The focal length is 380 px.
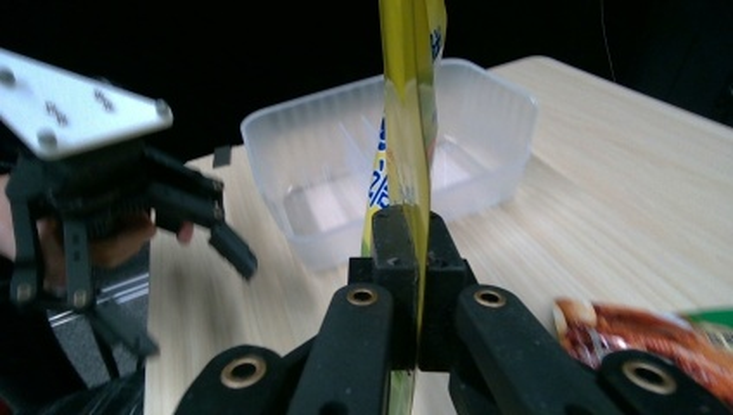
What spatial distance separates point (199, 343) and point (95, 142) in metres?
0.167

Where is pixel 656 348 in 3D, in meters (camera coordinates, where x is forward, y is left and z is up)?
(0.225, -0.175, -0.085)

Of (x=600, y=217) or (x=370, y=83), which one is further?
(x=370, y=83)

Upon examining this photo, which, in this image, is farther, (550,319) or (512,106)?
(512,106)

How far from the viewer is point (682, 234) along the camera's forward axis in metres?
0.304

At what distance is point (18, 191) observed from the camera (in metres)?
0.198

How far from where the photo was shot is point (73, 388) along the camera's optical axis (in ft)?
1.271

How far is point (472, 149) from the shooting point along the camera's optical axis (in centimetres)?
41.4

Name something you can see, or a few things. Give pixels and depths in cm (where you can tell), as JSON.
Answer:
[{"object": "container", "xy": [467, 130], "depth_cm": 41.1}, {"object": "thin pouch", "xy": [407, 104]}]

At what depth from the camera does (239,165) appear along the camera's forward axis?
0.468m

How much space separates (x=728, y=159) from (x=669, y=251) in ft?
0.521

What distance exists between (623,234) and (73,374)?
0.553 m

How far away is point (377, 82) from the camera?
38.4 cm

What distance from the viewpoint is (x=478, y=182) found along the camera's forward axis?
1.044 feet

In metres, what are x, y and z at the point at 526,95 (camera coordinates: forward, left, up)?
(0.318, -0.136, 0.095)

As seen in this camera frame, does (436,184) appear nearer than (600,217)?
No

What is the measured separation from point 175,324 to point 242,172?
207mm

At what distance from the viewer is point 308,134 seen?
1.250ft
